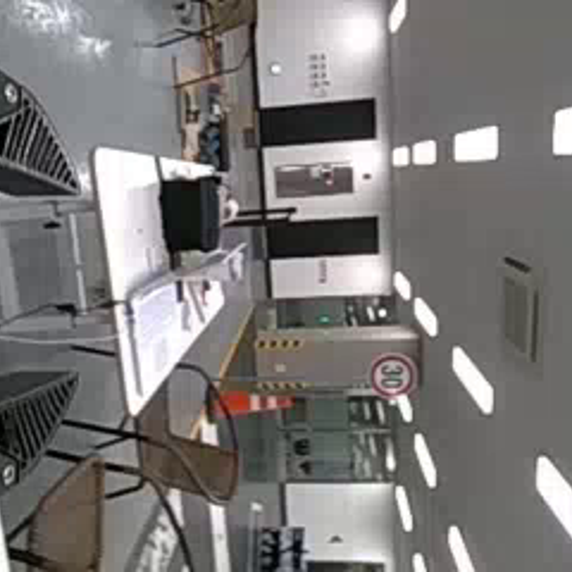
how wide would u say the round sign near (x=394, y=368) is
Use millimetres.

approximately 453 millimetres

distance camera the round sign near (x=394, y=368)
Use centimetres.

approximately 516.5 centimetres

